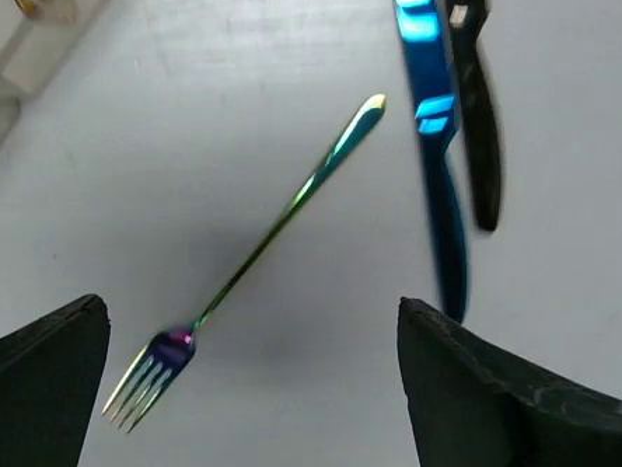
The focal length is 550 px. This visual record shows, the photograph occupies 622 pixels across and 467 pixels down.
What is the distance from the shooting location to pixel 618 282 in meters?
0.296

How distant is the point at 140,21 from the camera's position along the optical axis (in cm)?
24.5

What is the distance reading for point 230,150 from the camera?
263 millimetres

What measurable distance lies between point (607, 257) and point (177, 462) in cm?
25.7

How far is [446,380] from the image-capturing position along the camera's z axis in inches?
4.25

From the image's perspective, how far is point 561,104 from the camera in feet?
0.885

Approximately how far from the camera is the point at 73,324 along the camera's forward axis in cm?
12.0

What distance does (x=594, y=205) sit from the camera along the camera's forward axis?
28.4 cm

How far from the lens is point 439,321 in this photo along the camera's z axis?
0.123 metres

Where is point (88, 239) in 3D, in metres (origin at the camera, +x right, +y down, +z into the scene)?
(-0.112, 0.003, 0.268)

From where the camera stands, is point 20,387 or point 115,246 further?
point 115,246

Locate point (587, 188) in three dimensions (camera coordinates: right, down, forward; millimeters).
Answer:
(136, -22, 281)

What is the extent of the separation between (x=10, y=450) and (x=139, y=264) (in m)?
0.187

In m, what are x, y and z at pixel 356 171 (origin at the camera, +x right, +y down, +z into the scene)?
(0.022, -0.030, 0.270)

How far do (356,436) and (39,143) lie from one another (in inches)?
8.97

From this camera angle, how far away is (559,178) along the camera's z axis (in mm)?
279

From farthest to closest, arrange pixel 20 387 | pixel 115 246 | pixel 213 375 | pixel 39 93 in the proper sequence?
pixel 213 375, pixel 115 246, pixel 39 93, pixel 20 387

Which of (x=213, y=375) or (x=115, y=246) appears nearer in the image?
(x=115, y=246)

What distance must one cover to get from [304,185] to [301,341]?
0.083 m

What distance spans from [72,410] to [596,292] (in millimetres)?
269

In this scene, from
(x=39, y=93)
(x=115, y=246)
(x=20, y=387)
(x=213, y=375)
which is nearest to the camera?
(x=20, y=387)

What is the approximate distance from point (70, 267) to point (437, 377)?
21.7 cm

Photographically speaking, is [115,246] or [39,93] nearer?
[39,93]
